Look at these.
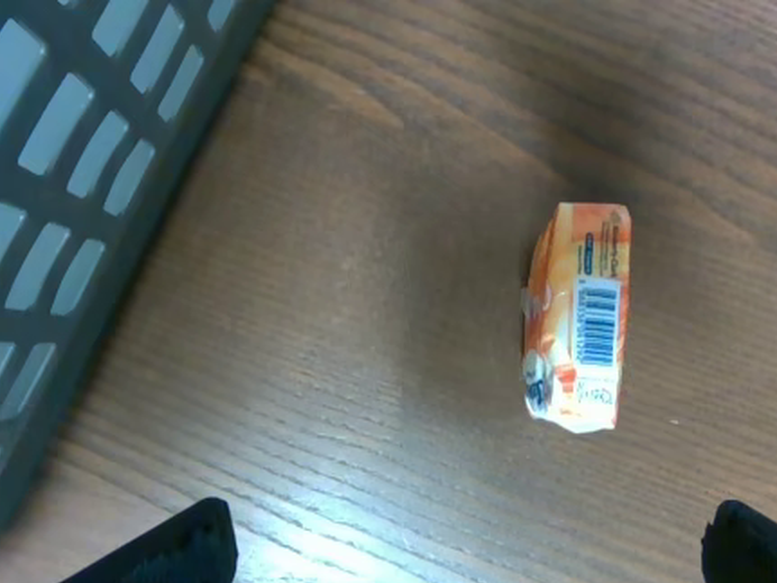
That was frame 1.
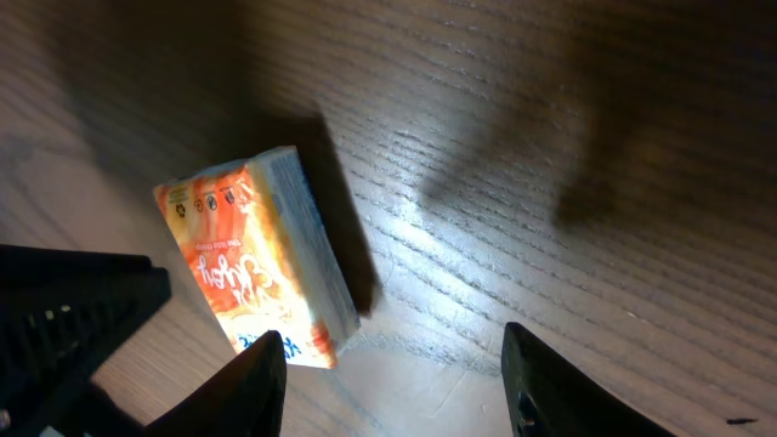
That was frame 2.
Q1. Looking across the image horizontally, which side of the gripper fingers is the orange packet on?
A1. left

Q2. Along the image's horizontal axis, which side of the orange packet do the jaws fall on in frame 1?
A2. left

